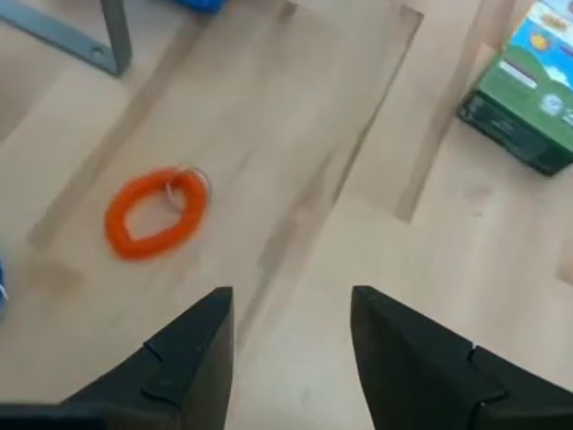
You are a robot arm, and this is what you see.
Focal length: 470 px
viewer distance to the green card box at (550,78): 29.9 cm
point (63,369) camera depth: 21.2 cm
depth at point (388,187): 28.1 cm
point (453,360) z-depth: 7.2 cm
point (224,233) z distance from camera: 25.2 cm
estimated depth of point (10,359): 20.9 cm
